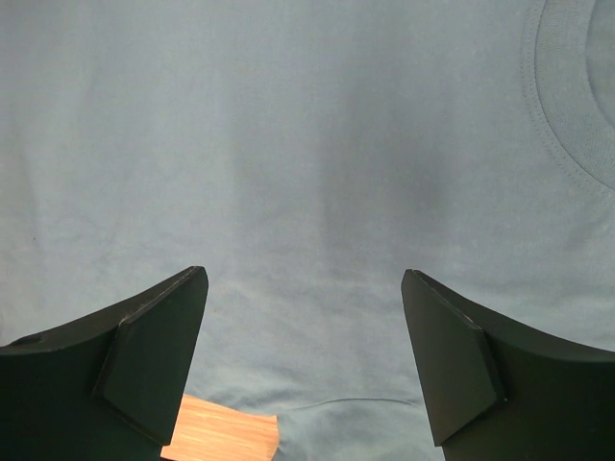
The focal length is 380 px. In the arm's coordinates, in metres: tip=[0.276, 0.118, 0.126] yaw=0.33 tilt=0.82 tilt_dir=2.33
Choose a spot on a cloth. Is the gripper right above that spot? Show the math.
Cloth: pixel (306, 149)
Spot straight below the gripper: (373, 234)
Gap right in the image ≈ -0.048 m
Gap up in the image ≈ 0.057 m
Image right, in the arm's axes = (cos(yaw), sin(yaw)) = (cos(0.33), sin(0.33)) = (0.946, 0.324)
Image up, in the arm's axes = (-sin(yaw), cos(yaw)) = (-0.324, 0.946)
Move = gap right × image right + gap up × image up = -0.048 × (0.946, 0.324) + 0.057 × (-0.324, 0.946) = (-0.064, 0.038) m
Target = tip + move = (0.276, 0.118) + (-0.064, 0.038) = (0.212, 0.156) m
Distance to move = √((-0.064)² + 0.038²) = 0.074 m
Lined up (within 0.02 m)? 0.074 ≥ 0.02, so no
